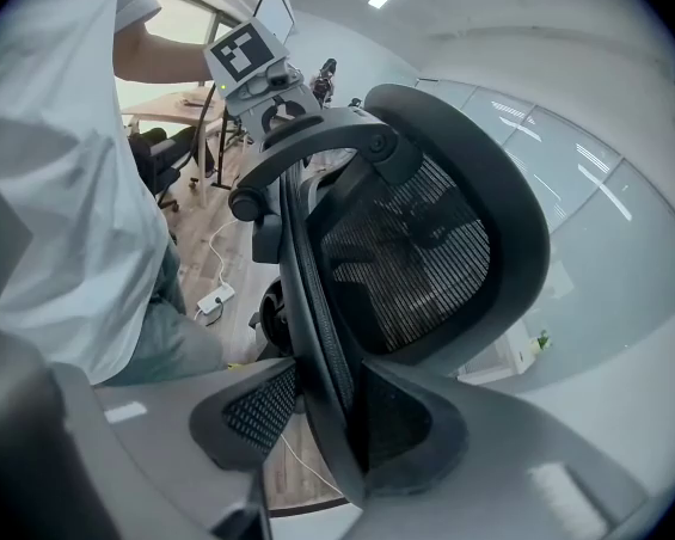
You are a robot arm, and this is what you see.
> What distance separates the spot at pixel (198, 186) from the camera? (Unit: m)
~1.307 m.
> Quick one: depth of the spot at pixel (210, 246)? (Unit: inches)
~43.1 in.
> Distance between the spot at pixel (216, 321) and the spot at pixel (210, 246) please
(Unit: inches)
~21.5 in.
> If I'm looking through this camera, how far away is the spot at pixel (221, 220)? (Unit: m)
~1.248 m.
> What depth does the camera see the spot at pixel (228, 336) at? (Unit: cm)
~86.7 cm.
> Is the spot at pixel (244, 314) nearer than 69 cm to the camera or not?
Nope.
